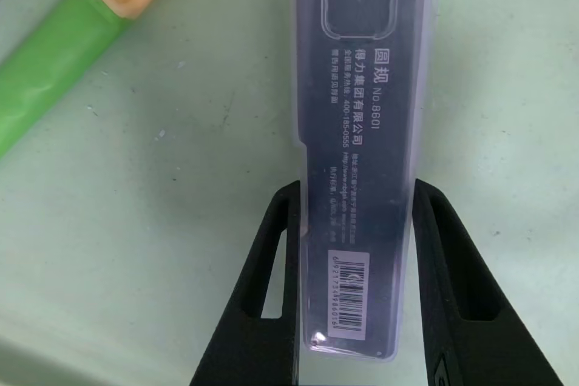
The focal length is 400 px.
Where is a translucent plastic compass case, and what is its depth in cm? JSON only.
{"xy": [361, 29], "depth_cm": 8.7}
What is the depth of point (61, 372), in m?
0.15
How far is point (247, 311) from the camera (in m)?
0.08
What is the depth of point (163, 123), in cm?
11.9
